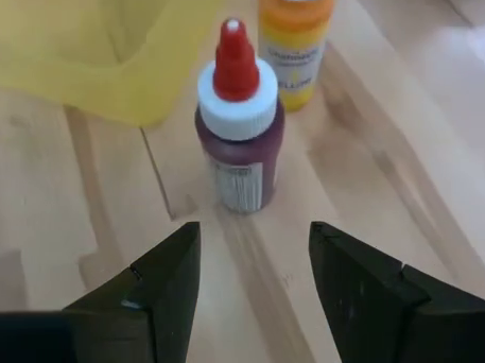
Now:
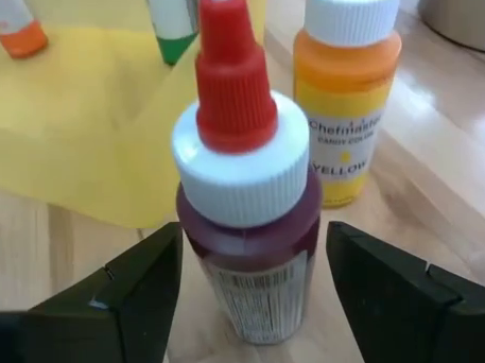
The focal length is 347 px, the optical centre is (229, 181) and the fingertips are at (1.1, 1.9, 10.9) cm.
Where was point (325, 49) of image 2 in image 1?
[282, 1]
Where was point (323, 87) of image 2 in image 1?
[280, 28]
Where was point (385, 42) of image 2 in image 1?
out of view
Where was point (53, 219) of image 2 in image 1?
[70, 118]
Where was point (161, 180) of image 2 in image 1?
[162, 90]
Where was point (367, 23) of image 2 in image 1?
out of view
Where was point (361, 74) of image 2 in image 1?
[308, 19]
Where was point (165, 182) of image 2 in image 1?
[165, 91]
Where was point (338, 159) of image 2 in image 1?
[289, 77]
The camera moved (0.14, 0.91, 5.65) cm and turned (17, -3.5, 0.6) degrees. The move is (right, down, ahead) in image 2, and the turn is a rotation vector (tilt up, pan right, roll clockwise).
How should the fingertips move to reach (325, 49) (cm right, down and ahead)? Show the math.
Same point in image 1: (282, 1)
Lens distortion: small
Without the rotation = (282, 1) rotated by (-17, 3.5, -0.6) degrees = (297, 115)
Parallax in y = 115 − 49 = 66 px
Pixels from centre = 115 − 181 = -66 px
Depth = (focal length × move down − pixels from centre × move ahead) / parallax = (347 × 0.91 − (-66) × 5.65) / 66 = (315.77 − (-372.9)) / 66 = 688.67 / 66 = 10.4 cm
Right of the camera = (x − centre x) × depth / focal length = (325 − 229) × 10.4 / 347 = 2.9 cm
Down from the camera = (y − centre y) × depth / focal length = (49 − 181) × 10.4 / 347 = -4.0 cm
From the fingertips = (right, down, depth) − fingertips = (2.9, -4.0, 10.4) − (1.1, 1.9, 10.9) = (1.8, -5.9, -0.5) cm
Between the fingers? no
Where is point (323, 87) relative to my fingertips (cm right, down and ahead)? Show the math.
Same point in image 1: (280, 28)
Lens distortion: small
Without the rotation = (280, 28) rotated by (-17, 3.5, -0.6) degrees = (296, 138)
Parallax in y = 138 − 87 = 51 px
Pixels from centre = 138 − 181 = -43 px
Depth = (focal length × move down − pixels from centre × move ahead) / parallax = (347 × 0.91 − (-43) × 5.65) / 51 = (315.77 − (-242.95)) / 51 = 558.72 / 51 = 11.0 cm
Right of the camera = (x − centre x) × depth / focal length = (323 − 229) × 11.0 / 347 = 3.0 cm
Down from the camera = (y − centre y) × depth / focal length = (87 − 181) × 11.0 / 347 = -3.0 cm
From the fingertips = (right, down, depth) − fingertips = (3.0, -3.0, 11.0) − (1.1, 1.9, 10.9) = (1.9, -4.9, 0.1) cm
Between the fingers? no
